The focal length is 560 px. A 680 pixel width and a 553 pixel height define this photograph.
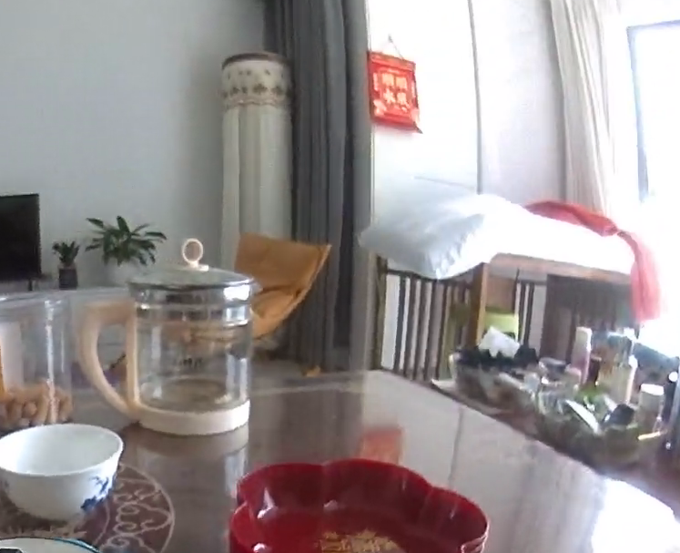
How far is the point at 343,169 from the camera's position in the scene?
2.853 m

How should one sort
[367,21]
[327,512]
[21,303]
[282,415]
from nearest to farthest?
[327,512] < [21,303] < [282,415] < [367,21]

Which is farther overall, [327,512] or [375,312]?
[375,312]

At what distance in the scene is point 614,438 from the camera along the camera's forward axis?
0.764 m

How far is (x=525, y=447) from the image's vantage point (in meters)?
0.668

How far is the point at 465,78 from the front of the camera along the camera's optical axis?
121.55 inches

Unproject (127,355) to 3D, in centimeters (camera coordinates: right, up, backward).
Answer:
(-24.8, -9.0, -62.2)

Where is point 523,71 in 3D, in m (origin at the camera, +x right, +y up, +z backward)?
(1.233, 1.342, -3.334)

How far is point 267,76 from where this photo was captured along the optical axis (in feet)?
9.835

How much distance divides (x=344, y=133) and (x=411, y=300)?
35.65 inches

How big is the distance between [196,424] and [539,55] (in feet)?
11.849

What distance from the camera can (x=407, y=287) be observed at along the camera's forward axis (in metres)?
2.681

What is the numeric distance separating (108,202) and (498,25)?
261.2 centimetres

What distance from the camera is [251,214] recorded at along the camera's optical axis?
3057 millimetres

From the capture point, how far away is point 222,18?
3293mm

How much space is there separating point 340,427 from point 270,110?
2609 millimetres

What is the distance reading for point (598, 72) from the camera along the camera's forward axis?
3.124m

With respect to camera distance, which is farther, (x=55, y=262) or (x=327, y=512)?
(x=55, y=262)

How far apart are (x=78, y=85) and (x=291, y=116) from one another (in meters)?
1.217

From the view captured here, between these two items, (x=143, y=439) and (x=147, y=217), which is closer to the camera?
(x=143, y=439)

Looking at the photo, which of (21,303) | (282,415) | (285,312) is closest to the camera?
(21,303)

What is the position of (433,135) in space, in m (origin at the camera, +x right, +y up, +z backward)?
(0.531, 0.769, -2.971)

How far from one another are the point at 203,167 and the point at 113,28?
103.2cm
